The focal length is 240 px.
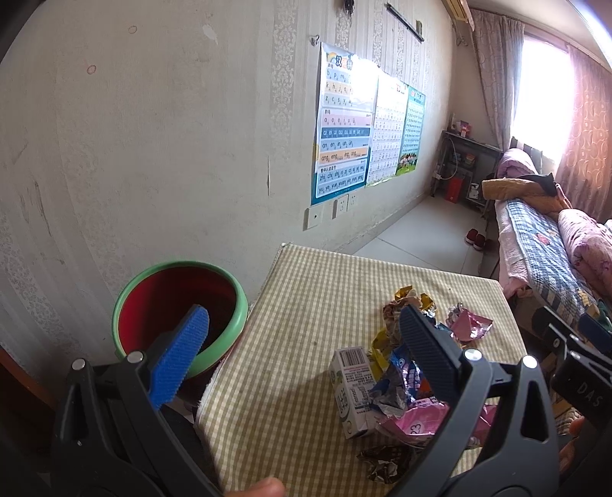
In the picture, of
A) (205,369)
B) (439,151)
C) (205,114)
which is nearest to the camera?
(205,369)

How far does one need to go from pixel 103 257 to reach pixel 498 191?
1.91m

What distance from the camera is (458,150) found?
2.04 m

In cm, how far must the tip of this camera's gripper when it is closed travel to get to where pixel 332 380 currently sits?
19.9

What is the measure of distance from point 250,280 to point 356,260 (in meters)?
0.42

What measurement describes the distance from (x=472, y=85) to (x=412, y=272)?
2.67 meters

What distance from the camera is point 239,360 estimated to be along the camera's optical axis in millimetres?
284

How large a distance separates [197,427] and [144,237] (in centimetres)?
42.3

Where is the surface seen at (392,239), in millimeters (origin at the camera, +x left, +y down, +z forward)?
(-572, -7, 1457)

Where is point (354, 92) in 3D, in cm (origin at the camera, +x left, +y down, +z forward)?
(-19.2, -56.4, 75.6)

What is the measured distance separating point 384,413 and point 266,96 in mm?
670

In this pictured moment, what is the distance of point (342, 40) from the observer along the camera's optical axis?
23.17 inches

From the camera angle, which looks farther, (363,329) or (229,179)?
(229,179)

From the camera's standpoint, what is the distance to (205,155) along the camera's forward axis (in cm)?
48.5

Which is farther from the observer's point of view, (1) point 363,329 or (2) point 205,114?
(2) point 205,114

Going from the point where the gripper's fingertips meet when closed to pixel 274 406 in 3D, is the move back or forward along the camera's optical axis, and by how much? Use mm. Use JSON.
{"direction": "forward", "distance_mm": 104}

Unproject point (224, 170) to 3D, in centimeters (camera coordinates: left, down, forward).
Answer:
(19.7, -17.3, 54.2)

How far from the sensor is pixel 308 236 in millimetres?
927

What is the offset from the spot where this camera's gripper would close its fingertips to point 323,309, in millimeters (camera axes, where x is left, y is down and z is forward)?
(-32, 80, 249)

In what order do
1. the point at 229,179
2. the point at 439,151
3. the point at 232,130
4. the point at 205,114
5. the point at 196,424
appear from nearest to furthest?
1. the point at 196,424
2. the point at 205,114
3. the point at 232,130
4. the point at 229,179
5. the point at 439,151

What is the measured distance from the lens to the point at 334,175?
34.85 inches

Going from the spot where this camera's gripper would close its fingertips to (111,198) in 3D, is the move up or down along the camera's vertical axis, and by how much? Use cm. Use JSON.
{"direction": "up", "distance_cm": 12.1}

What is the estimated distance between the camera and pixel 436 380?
0.217ft

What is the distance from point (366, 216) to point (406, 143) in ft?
1.87

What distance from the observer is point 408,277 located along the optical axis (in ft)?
1.51

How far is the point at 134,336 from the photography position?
320 mm

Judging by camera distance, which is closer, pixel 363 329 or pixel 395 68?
pixel 363 329
